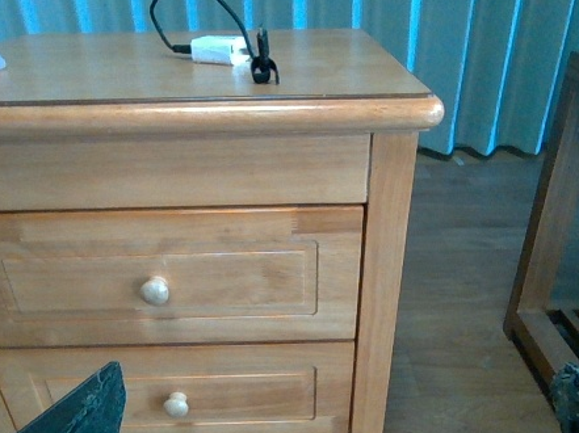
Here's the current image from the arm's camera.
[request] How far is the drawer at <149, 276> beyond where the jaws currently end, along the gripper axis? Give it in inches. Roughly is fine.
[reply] 13 inches
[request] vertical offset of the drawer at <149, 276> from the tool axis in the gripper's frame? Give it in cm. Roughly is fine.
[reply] 18 centimetres down
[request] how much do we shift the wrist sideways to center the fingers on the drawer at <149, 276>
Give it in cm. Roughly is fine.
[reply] 13 centimetres left
